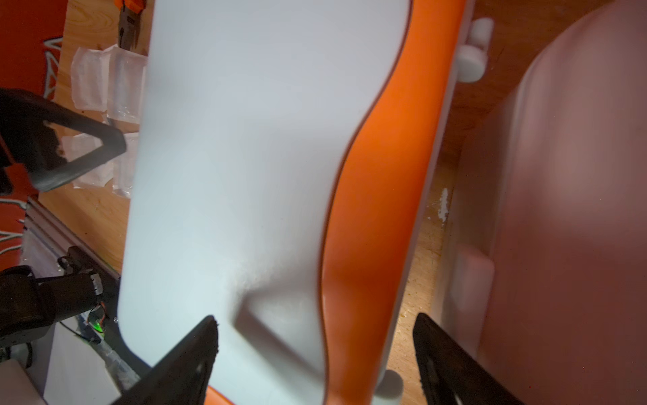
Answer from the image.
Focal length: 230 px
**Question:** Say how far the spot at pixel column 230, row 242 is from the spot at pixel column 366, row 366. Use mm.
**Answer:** It comes to 69 mm.

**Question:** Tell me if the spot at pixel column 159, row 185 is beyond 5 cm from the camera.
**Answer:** Yes

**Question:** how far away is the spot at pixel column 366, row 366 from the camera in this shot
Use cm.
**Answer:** 8 cm, roughly.

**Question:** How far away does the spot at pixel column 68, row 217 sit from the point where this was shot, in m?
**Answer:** That's 0.45 m.

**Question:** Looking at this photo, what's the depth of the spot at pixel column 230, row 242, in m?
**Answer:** Somewhere near 0.10 m.

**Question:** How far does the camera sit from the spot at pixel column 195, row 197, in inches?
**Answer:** The depth is 4 in.

